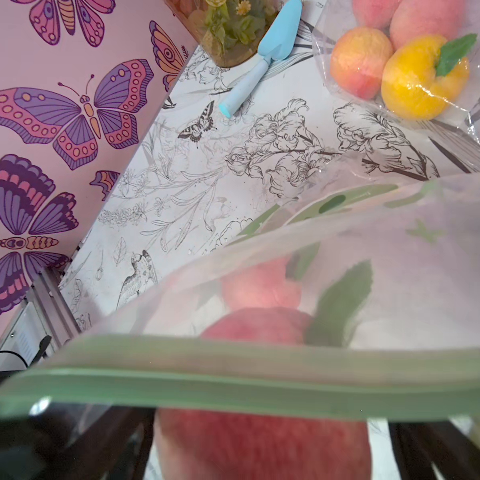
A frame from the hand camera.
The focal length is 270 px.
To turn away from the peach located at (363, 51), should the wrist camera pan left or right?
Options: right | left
left
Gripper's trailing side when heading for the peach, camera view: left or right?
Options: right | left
left
